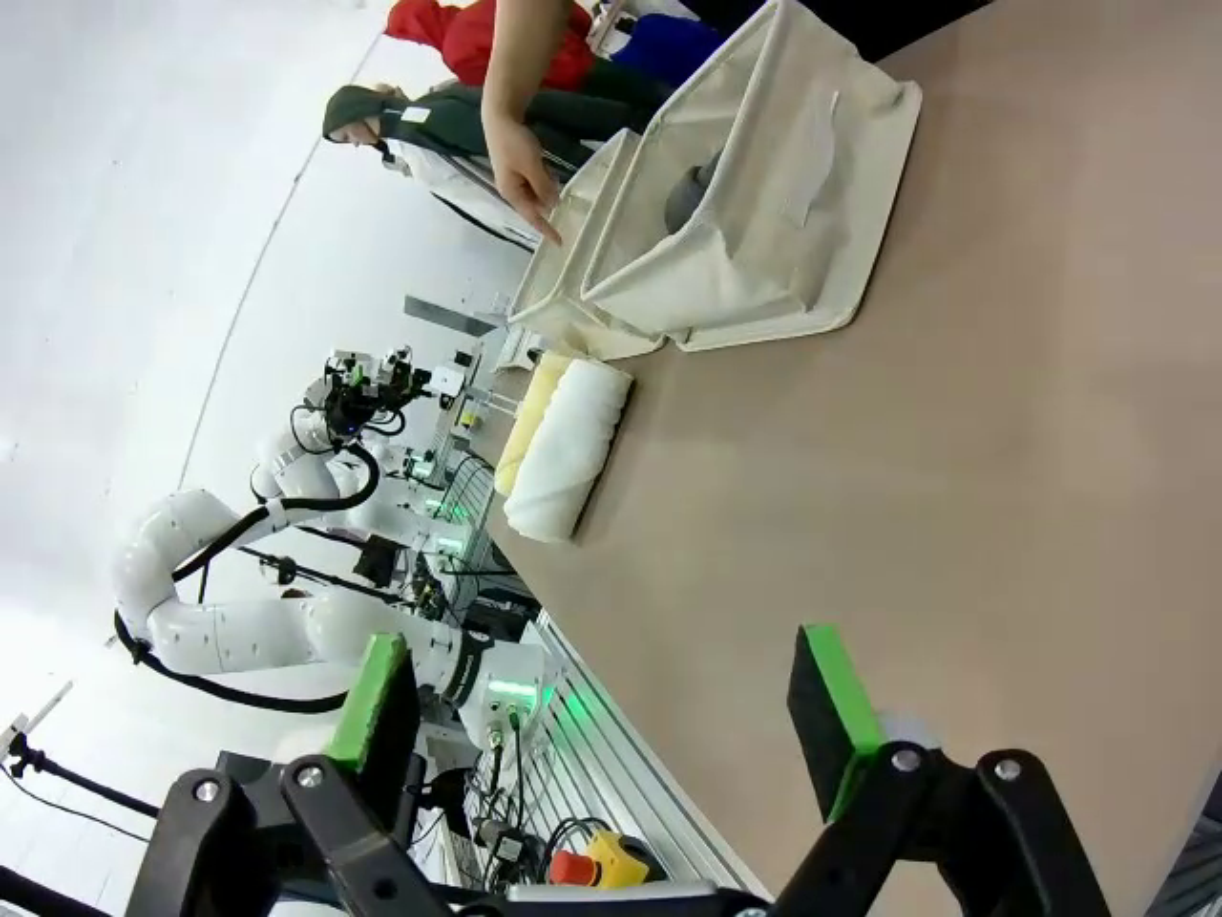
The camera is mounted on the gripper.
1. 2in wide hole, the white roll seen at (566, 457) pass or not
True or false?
False.
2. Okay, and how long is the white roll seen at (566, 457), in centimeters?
It's 20.7cm long.
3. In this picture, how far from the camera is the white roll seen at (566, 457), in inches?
Roughly 29.5in from the viewpoint.
